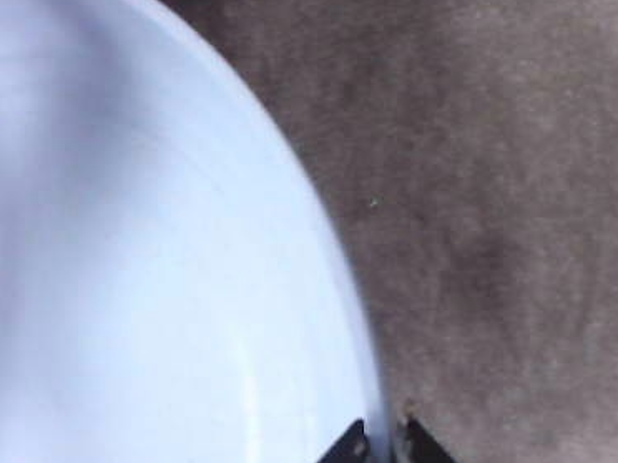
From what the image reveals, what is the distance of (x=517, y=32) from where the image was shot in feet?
0.690

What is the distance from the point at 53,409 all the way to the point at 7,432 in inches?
0.67

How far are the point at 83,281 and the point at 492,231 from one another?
10.8 centimetres

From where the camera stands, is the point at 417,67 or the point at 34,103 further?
the point at 417,67

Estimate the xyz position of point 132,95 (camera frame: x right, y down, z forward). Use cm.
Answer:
(-3.7, -2.9, 16.9)

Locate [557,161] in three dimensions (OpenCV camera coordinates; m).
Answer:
(0.067, -0.019, 0.198)

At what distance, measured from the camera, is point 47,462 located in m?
0.193

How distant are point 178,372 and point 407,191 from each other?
91mm

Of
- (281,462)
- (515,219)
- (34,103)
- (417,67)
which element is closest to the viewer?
(281,462)

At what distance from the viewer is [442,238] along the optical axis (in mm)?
217

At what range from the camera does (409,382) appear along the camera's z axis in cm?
21.8

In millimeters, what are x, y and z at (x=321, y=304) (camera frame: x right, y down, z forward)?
(2, 15, 151)

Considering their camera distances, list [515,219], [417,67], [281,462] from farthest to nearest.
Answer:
[417,67], [515,219], [281,462]

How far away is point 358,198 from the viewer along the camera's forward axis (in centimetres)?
23.7

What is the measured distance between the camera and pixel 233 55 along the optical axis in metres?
0.278

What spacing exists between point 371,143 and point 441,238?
40 mm

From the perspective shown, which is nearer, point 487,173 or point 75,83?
point 75,83

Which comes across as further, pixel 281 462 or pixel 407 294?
pixel 407 294

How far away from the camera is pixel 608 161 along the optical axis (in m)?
0.190

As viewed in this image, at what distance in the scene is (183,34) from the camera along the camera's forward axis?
148 mm

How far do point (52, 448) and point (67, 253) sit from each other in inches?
1.97

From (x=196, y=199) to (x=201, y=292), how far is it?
0.068ft

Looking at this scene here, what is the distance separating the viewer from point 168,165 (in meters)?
0.169
